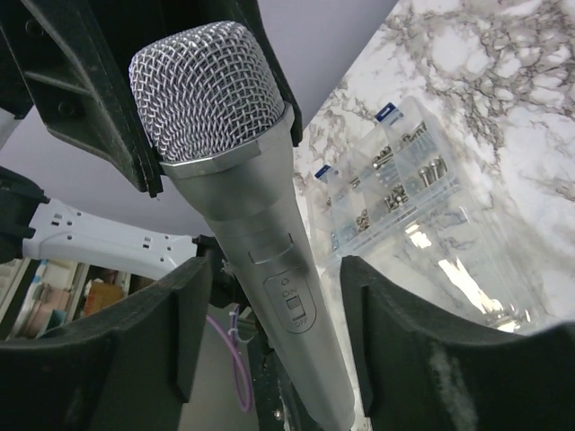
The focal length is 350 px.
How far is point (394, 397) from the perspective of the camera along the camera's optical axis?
7.2 cm

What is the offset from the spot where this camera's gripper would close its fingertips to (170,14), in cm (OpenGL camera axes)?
(-4.8, 11.2, -1.0)

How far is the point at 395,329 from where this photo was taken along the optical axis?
0.072m

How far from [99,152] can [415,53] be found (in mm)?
481

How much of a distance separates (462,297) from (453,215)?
0.084 meters

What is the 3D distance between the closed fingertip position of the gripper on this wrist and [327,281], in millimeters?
335

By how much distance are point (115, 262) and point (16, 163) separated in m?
0.371

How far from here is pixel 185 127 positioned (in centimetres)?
9.9

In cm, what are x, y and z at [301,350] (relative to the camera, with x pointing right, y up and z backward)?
(0.5, -5.9, -15.7)

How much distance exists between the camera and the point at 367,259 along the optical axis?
42.9 cm

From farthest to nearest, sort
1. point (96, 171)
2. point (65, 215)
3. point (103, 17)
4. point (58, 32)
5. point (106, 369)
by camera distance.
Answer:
point (96, 171) → point (65, 215) → point (103, 17) → point (58, 32) → point (106, 369)

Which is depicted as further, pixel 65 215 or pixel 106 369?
pixel 65 215

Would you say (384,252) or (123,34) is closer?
(123,34)

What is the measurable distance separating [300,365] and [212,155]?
111 mm

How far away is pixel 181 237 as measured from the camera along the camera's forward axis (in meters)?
0.488

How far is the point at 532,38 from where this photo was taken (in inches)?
13.78

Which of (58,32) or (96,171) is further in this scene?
(96,171)

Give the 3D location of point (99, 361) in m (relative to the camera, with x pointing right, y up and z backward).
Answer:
(-0.034, -0.025, -0.061)

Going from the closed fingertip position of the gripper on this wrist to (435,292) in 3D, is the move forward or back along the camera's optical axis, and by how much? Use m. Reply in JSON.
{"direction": "forward", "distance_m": 0.191}

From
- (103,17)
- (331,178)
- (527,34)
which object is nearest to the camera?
(103,17)

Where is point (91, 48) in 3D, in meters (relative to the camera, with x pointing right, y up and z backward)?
(-0.060, 0.051, -0.105)

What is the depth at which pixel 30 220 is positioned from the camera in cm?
40.2

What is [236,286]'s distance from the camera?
51.0 centimetres

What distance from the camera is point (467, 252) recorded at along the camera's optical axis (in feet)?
1.076

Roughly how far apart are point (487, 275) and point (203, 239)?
0.355m

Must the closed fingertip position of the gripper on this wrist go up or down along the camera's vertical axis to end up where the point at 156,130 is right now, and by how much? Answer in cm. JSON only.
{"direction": "up", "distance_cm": 4.5}

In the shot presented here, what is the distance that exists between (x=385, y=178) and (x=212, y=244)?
0.834 ft
